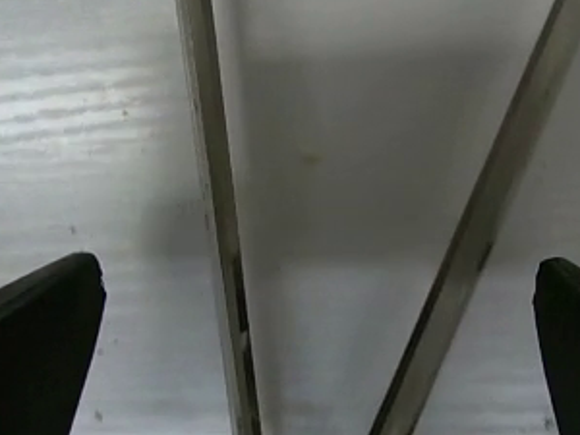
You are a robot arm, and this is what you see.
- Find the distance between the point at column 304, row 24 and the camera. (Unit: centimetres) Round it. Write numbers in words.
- Sixteen centimetres
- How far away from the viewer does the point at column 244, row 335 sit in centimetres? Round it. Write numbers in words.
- Eighteen centimetres
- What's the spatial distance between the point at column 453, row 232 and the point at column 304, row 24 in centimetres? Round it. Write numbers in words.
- Six centimetres
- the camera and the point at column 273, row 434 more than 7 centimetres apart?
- Yes
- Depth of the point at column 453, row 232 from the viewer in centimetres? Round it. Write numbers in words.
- Seventeen centimetres
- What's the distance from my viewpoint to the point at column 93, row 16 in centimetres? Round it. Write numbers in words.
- Sixteen centimetres
